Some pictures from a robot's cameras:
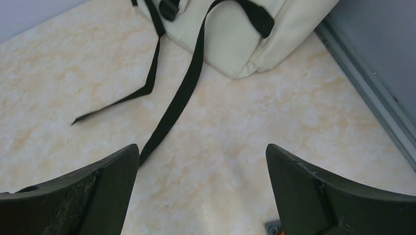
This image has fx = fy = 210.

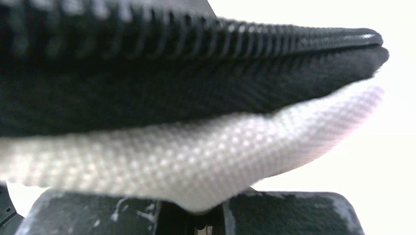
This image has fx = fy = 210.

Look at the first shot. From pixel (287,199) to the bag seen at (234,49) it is 25.3 cm.
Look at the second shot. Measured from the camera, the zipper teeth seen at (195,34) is 5.0 cm away.
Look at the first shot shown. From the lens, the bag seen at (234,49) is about 31.6 cm away.
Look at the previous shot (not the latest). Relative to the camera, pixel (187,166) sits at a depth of 31.4 cm.
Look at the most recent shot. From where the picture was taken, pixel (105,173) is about 4.9 cm away.
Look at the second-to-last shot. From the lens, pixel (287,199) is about 11.0 cm away.
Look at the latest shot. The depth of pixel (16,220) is 35.2 cm.
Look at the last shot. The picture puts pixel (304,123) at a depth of 6.2 cm.
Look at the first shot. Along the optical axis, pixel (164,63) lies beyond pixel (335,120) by 7.9 cm.
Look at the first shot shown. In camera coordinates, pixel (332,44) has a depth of 34.0 cm.
